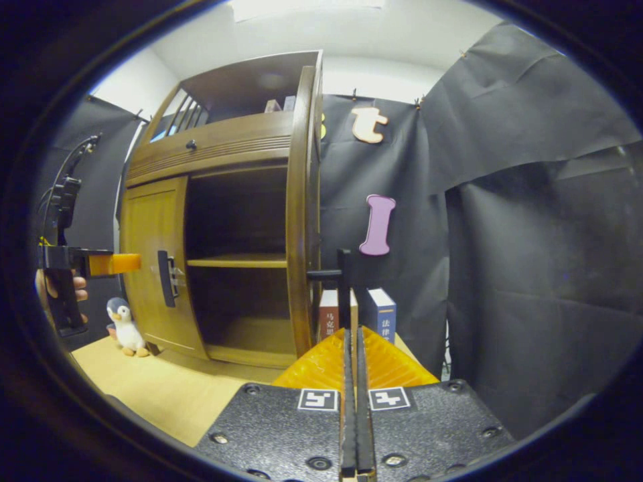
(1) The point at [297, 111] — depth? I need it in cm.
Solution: The depth is 13.6 cm.
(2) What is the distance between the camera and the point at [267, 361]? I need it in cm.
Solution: Somewhere near 44.3 cm.
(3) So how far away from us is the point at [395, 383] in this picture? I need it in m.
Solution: 0.068 m.
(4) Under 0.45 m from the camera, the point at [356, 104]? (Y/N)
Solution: N.
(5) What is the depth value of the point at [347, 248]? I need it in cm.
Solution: Estimated at 109.1 cm.
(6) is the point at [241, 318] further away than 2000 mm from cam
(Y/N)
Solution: N.
